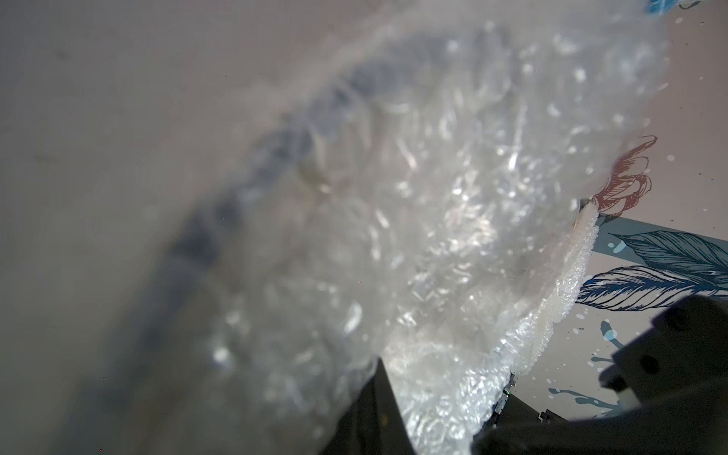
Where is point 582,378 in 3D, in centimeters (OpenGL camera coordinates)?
(55.6, -36.7, -64.5)

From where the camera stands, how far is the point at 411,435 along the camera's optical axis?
0.123 meters

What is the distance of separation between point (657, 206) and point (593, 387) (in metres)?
0.427

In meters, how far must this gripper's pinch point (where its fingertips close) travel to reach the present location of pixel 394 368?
0.015

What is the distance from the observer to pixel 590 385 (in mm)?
636

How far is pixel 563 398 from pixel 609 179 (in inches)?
21.25

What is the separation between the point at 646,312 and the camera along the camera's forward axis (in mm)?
558

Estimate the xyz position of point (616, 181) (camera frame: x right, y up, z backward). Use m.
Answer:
(0.586, 0.092, -0.588)

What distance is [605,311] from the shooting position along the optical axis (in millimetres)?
605

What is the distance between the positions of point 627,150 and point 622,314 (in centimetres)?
35.0

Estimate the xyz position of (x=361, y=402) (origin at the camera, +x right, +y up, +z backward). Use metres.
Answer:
(0.000, -0.047, -0.072)

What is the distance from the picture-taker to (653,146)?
0.546 metres

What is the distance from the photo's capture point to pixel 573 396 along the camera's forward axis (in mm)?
661

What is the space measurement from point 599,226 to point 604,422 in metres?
0.721

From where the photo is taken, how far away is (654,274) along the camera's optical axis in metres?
0.547

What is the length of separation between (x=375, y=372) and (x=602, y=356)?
823 millimetres

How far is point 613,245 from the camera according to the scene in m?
0.593

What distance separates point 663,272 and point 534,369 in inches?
14.74

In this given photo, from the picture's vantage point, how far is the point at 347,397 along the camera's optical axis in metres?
0.072
